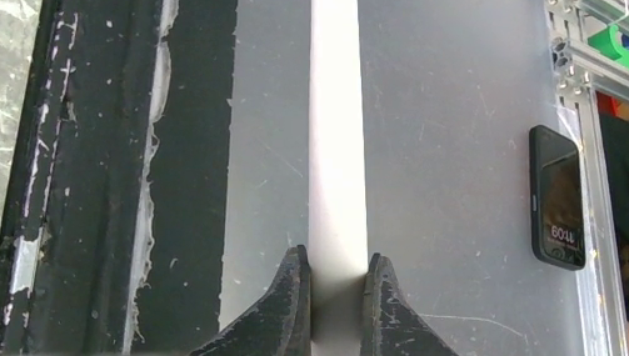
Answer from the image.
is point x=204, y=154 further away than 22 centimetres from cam Yep
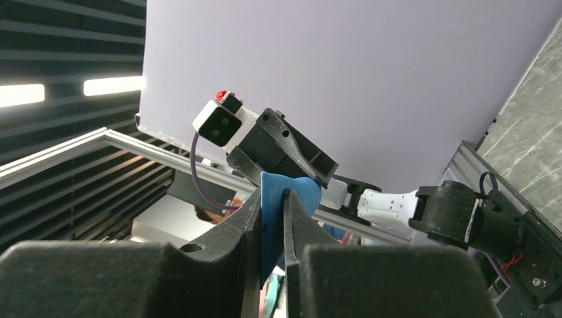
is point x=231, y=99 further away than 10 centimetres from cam Yep
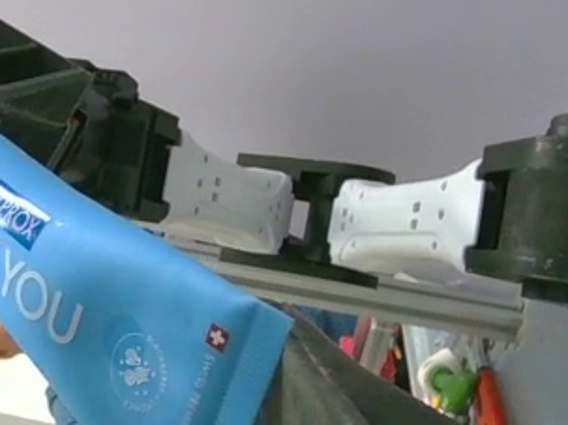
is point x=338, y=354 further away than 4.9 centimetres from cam Yep
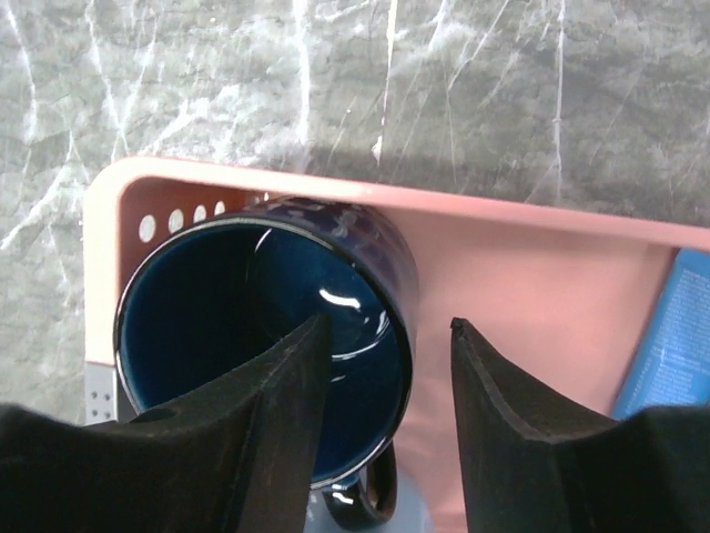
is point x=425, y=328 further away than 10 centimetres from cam Yep
